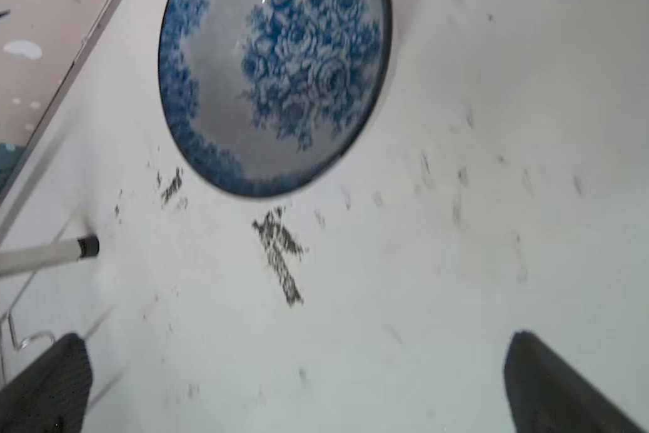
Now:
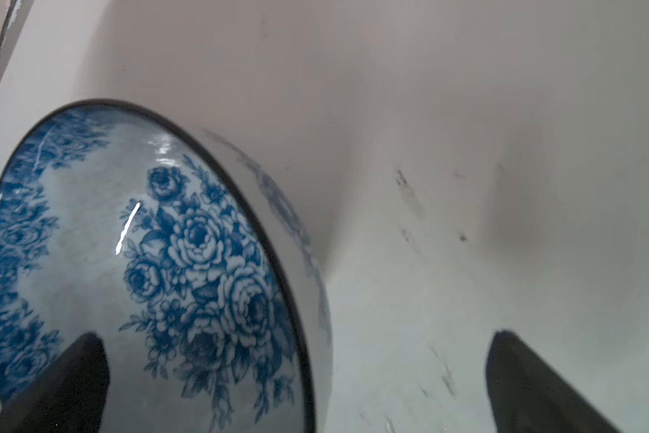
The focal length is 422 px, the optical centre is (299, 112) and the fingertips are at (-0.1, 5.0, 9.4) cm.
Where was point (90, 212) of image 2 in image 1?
[228, 7]
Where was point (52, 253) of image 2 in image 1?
[201, 28]
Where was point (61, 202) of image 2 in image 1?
out of view
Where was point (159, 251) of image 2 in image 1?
[268, 48]
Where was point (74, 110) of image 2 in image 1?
out of view
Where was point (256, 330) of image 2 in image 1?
[334, 93]
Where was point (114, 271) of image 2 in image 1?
[235, 58]
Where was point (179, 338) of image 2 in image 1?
[275, 107]
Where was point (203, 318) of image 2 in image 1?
[295, 94]
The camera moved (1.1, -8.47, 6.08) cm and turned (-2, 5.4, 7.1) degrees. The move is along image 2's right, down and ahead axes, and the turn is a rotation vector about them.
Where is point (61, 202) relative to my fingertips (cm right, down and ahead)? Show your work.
Match in image 1: out of view, so can't triangulate
Estimated depth ≈ 14.0 cm
Right of the camera ≈ -7.9 cm
Down from the camera ≈ 2.8 cm
From the fingertips = (right, down, depth) − fingertips = (-7.9, 2.8, 14.0) − (-0.1, 5.0, 9.4) = (-7.8, -2.2, 4.6) cm
Would closing now pinch that exact spot? no
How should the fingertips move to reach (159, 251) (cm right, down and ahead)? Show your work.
Match in image 1: (268, 48)
Lens distortion: small
Without the rotation = (268, 48) rotated by (2, -5.4, -7.1) degrees = (219, 39)
Disparity in y = 39 − 251 = -212 px
Pixels from centre = 39 − 112 = -73 px
Depth = (focal length × move down − pixels from centre × move ahead) / disparity = (422 × (-8.47) − (-73) × 6.08) / (-212) = (-3574.34 − (-443.84)) / (-212) = -3130.5 / (-212) = 14.8 cm
Right of the camera ≈ -4.9 cm
Down from the camera ≈ 4.6 cm
From the fingertips = (right, down, depth) − fingertips = (-4.9, 4.6, 14.8) − (-0.1, 5.0, 9.4) = (-4.8, -0.4, 5.4) cm
Would closing now pinch that exact spot? no
